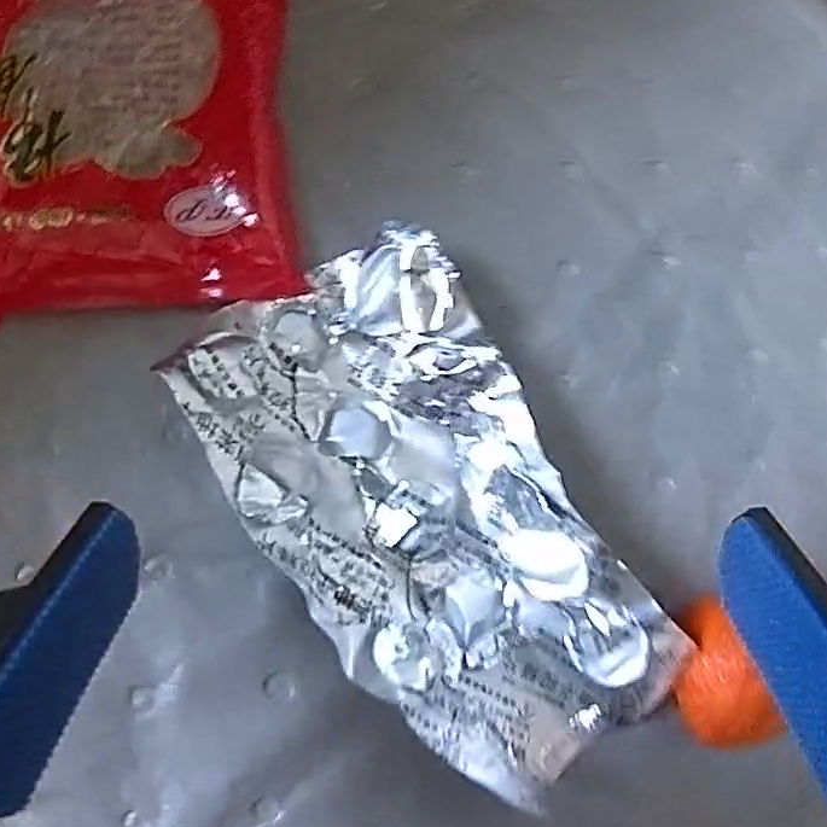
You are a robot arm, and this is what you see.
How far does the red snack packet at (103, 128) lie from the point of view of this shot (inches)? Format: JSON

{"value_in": 6.0}

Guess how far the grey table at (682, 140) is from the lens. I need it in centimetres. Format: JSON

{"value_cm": 19.7}

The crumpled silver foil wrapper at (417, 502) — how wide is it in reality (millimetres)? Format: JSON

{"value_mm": 55}

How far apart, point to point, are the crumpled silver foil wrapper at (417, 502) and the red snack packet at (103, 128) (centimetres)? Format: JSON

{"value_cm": 10.7}

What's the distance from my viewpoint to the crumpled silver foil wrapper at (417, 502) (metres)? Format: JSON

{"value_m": 0.149}

